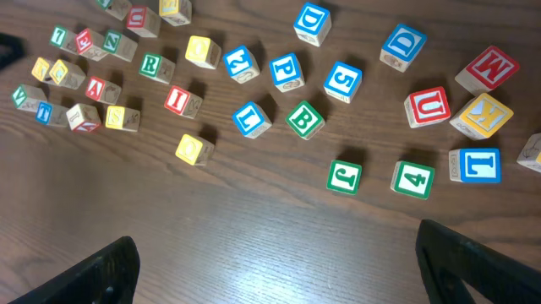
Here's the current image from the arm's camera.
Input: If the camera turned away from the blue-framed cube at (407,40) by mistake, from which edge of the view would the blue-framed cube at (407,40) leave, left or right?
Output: Right.
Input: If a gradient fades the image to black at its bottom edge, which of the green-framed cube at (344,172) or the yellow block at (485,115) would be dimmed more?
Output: The green-framed cube.
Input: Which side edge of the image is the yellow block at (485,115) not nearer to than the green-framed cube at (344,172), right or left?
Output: Left.
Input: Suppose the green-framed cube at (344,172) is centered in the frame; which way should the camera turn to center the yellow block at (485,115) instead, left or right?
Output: Right.
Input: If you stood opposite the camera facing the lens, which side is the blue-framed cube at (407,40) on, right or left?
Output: Left.
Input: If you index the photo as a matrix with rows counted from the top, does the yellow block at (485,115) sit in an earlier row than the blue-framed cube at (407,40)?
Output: No.
